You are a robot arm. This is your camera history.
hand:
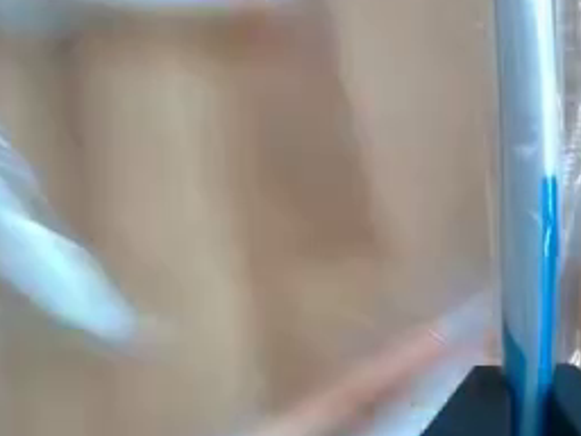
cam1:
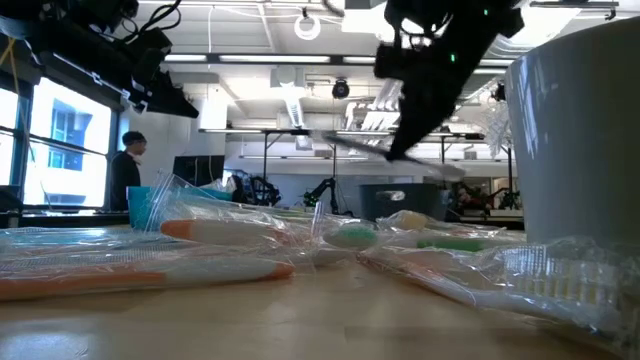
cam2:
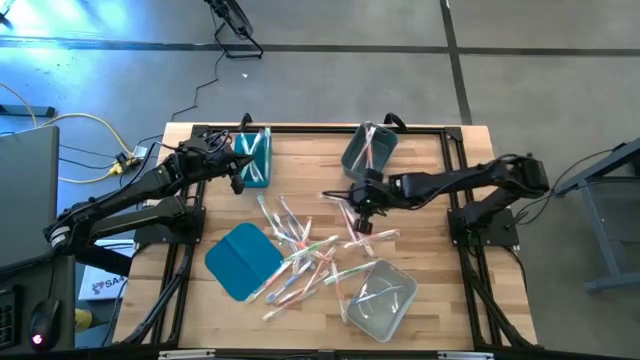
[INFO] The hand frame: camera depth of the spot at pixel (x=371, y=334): 7.9 inches
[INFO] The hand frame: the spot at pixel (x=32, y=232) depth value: 7.8 inches
